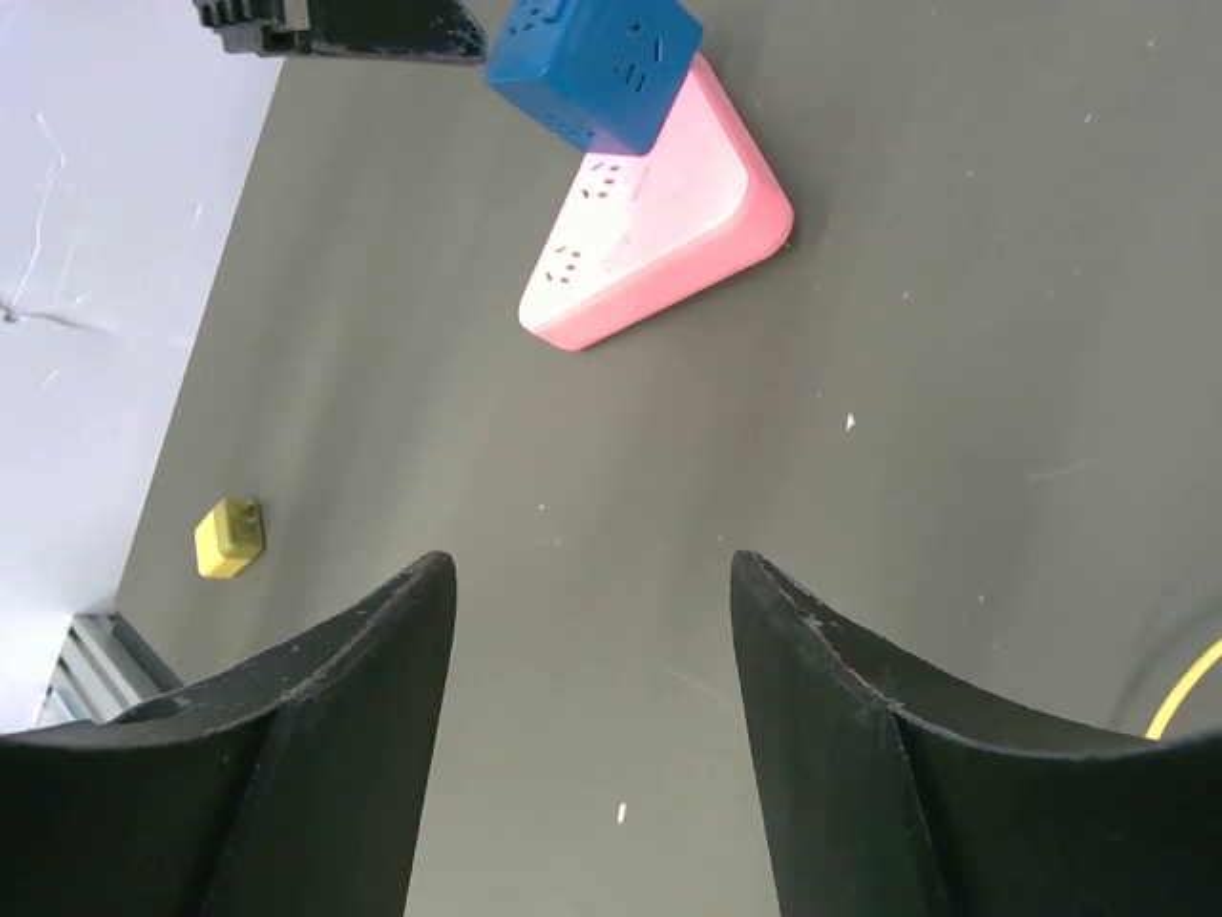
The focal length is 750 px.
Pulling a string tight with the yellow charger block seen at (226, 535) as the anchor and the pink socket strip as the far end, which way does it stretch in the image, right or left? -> Right.
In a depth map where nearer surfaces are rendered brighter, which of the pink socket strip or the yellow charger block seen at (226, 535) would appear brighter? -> The pink socket strip.
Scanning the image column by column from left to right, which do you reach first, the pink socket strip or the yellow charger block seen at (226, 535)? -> The yellow charger block.
